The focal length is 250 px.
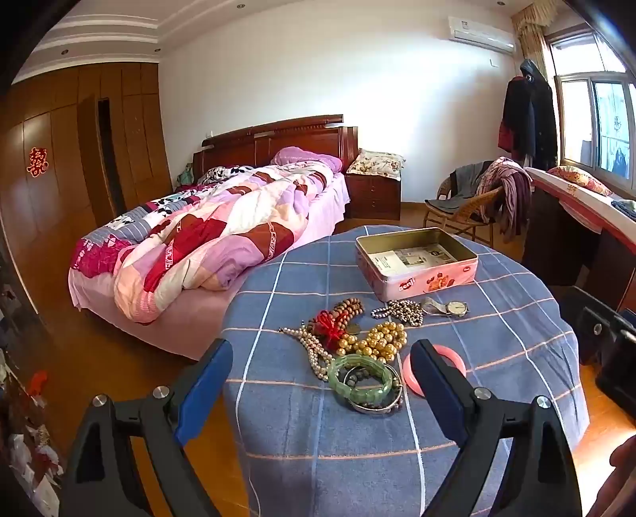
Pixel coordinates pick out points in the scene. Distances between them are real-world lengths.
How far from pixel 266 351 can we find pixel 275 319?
0.062 metres

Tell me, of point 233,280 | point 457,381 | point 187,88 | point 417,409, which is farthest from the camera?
point 187,88

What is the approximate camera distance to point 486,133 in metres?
1.838

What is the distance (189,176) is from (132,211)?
58.14 inches

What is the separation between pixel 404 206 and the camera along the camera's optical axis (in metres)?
2.526

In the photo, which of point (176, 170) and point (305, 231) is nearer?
point (305, 231)

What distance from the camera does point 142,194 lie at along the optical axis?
8.121 ft

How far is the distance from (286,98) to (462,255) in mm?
2664

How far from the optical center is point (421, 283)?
0.364 meters

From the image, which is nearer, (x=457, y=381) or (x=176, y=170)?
(x=457, y=381)

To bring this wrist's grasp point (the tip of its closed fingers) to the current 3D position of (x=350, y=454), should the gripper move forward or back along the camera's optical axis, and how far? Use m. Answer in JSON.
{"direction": "forward", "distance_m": 0.042}

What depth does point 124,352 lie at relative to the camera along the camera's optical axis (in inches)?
41.34

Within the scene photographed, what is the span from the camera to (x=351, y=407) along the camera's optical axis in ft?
0.725

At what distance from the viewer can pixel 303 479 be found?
155 mm

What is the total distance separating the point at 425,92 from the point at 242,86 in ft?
6.730

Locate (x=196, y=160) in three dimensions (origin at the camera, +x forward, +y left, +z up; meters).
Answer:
(2.579, 1.586, 1.445)

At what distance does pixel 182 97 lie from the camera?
90.08 inches

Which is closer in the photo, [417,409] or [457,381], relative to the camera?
[457,381]

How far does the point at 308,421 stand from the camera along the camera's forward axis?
20.8cm

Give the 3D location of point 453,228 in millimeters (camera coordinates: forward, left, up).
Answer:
(1431, -877, 307)

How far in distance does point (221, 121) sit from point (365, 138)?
1.770 m

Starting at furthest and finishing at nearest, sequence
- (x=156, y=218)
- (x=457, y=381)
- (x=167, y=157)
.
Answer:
(x=167, y=157), (x=156, y=218), (x=457, y=381)

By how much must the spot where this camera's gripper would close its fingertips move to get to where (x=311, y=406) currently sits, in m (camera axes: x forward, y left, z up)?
(0.094, 0.009, -0.099)

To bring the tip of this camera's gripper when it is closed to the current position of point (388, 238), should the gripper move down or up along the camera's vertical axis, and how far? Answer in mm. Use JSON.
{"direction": "up", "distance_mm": 108}

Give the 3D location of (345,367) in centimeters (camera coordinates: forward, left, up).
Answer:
(26.9, -2.8, -10.8)

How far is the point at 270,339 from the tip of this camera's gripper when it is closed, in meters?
0.202

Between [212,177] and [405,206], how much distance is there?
6.886ft
